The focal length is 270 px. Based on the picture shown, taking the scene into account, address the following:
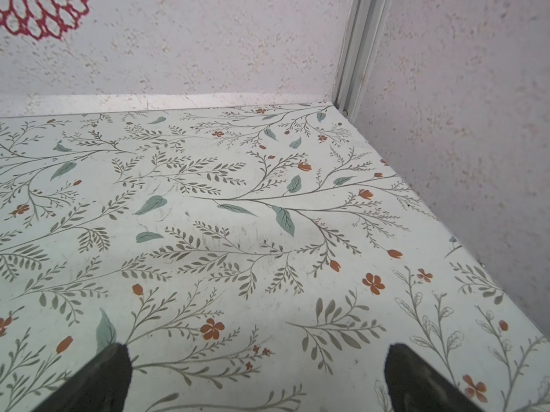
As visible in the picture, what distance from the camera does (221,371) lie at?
16.2cm

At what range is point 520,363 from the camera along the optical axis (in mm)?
185

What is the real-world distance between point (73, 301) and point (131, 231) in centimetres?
6.6

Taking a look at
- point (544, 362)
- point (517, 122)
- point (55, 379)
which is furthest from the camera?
point (517, 122)

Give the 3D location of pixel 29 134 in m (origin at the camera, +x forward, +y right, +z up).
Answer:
(0.321, -0.312, 0.085)

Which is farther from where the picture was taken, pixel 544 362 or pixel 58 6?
pixel 58 6

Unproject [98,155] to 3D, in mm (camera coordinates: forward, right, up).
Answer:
(303, -209, 56)

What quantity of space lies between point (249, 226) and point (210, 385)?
12.4 cm

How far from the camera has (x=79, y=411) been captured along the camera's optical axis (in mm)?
67

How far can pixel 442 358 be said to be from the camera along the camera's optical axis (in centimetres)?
18.2

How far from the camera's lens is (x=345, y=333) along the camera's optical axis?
0.186 metres

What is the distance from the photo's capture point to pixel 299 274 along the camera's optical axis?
0.216 m

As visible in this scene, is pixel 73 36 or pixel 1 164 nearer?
pixel 1 164

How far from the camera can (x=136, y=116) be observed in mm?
375

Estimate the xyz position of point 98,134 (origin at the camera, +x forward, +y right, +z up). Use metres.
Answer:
(0.334, -0.229, 0.087)

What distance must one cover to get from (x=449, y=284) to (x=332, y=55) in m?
0.384

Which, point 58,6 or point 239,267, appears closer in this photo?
point 239,267

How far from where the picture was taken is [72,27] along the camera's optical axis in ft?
1.141

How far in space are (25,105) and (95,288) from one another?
1.201 ft

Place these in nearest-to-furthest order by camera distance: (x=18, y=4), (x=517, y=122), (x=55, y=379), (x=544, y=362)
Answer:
(x=55, y=379) < (x=544, y=362) < (x=517, y=122) < (x=18, y=4)

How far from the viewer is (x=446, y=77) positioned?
317 millimetres

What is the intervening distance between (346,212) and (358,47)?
296 mm

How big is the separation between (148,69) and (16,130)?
191 millimetres
